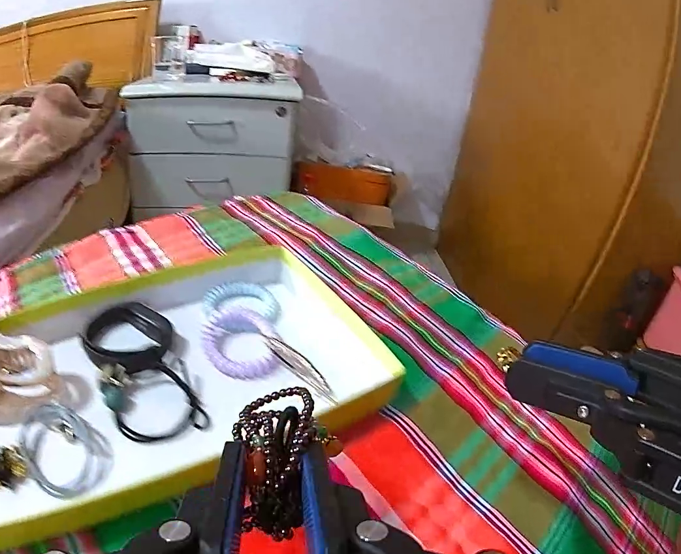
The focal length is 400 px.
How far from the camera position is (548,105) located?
34.03 inches

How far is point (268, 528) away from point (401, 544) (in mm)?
51

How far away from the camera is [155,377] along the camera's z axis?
225 mm

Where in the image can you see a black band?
(127, 332)

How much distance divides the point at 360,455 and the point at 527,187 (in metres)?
0.971

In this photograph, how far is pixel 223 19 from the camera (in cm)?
109.1

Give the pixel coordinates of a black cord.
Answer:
[160, 404]

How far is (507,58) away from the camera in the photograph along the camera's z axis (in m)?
1.035

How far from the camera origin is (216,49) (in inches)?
36.69

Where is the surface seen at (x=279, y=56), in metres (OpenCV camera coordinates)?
(-0.143, -0.643, 1.029)

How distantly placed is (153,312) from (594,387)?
254mm

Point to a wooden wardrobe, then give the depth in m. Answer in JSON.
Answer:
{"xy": [571, 97], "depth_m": 0.770}

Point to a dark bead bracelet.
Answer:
(277, 456)

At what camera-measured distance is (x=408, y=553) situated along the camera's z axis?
0.065 meters

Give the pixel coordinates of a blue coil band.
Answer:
(241, 291)

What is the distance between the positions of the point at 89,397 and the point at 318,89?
4.165 ft

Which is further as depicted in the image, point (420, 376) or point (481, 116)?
point (481, 116)

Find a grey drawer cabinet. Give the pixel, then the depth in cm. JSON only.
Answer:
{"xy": [212, 149], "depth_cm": 85.9}

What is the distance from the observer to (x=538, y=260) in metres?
0.920

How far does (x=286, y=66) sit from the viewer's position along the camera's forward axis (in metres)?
1.046

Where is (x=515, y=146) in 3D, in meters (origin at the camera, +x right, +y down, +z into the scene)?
(0.502, -0.382, 1.027)

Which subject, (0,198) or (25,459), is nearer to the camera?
(25,459)

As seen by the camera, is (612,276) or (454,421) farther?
(612,276)
